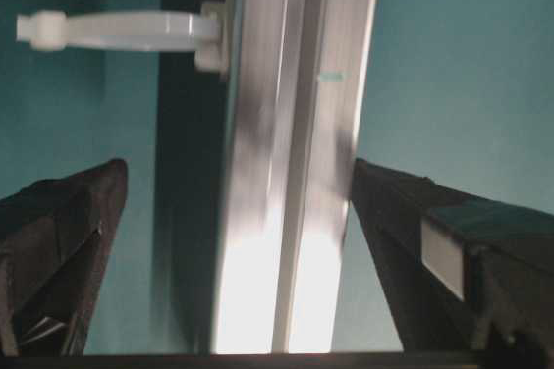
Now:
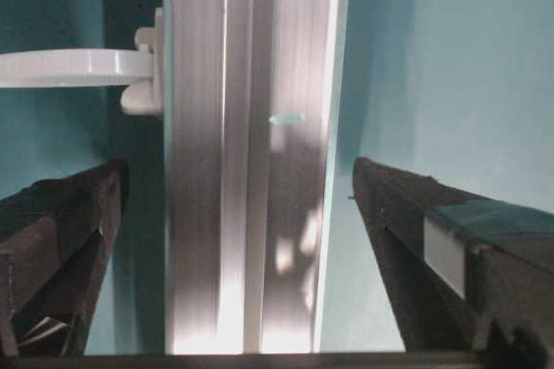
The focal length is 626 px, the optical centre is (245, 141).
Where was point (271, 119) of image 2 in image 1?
[318, 76]
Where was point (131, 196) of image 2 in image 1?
[177, 153]
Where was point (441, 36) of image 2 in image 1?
[452, 22]
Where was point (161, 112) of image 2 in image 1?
[224, 68]
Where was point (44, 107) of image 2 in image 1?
[107, 71]
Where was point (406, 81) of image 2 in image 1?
[420, 60]
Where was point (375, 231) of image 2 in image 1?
on the gripper
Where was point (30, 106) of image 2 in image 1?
[95, 70]
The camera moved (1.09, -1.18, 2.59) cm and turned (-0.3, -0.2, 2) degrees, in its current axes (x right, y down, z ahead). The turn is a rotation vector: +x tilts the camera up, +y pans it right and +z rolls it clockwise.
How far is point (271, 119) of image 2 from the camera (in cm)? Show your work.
Same point in image 1: (318, 76)
Lens distortion: small
Corrected for the turn = (318, 76) rotated by (0.3, 0.2, -2) degrees = (318, 70)
Disparity in y = 70 - 119 = -49 px
Pixels from centre = 70 - 141 = -71 px
Depth = (focal length * move down - pixels from centre * move ahead) / disparity = (626 * (-1.18) - (-71) * 2.59) / (-49) = (-738.68 - (-183.89)) / (-49) = -554.79 / (-49) = 11.3 cm
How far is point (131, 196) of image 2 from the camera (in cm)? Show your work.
Same point in image 1: (177, 153)
Lens distortion: small
Corrected for the turn = (177, 153) rotated by (0.3, 0.2, -2) degrees = (180, 152)
Disparity in x = 180 - 131 = 49 px
Pixels from centre = 180 - 245 = -65 px
Depth = (focal length * move right - pixels from centre * move ahead) / disparity = (626 * 1.09 - (-65) * 2.59) / 49 = (682.34 - (-168.35)) / 49 = 850.69 / 49 = 17.4 cm
